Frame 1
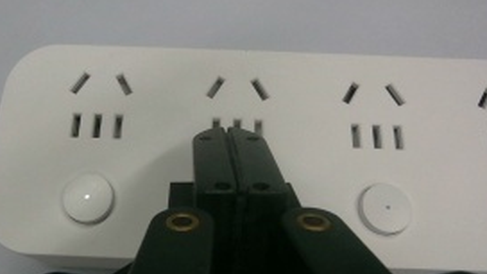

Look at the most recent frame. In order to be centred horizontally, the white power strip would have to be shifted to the left.
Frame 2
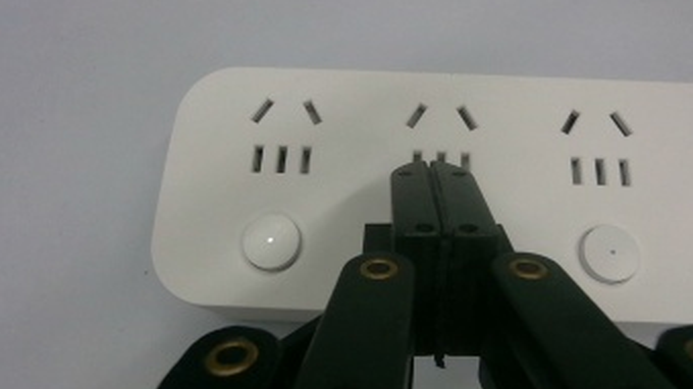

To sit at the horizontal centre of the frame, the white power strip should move left.
